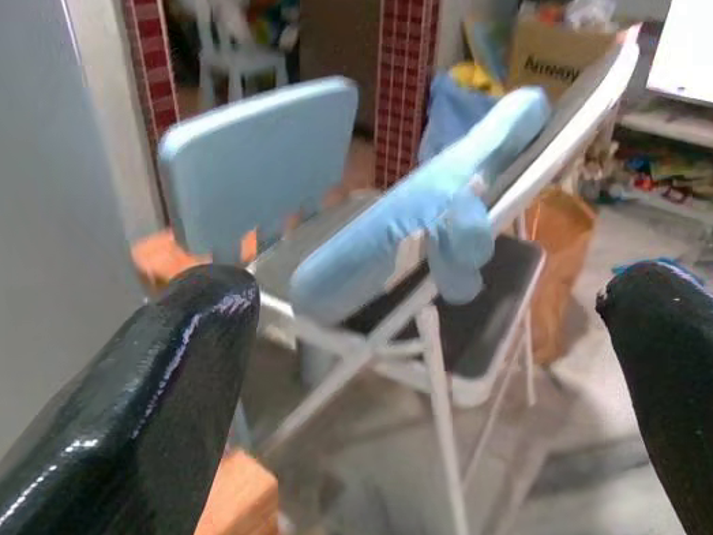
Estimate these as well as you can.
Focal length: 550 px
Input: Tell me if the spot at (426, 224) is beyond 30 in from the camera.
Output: No
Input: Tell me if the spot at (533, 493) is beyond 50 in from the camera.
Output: No
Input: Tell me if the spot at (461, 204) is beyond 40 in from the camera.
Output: No
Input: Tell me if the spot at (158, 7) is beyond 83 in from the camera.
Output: No
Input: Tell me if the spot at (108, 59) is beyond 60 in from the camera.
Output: No
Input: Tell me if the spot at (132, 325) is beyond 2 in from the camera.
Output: Yes
